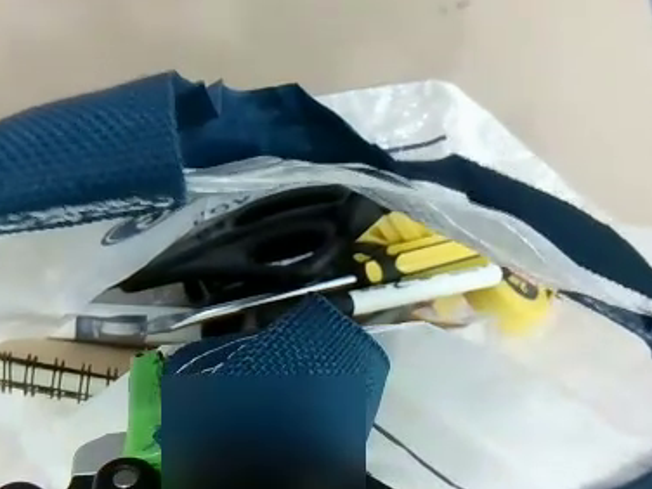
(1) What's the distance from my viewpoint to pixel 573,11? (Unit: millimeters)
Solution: 363 mm
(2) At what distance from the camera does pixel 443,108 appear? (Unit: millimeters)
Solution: 340 mm
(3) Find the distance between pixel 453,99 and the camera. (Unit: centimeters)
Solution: 34.2 cm
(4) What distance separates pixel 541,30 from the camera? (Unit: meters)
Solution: 0.360 m
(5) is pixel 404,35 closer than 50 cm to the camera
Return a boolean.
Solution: true
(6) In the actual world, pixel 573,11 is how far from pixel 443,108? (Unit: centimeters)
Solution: 12.0 cm
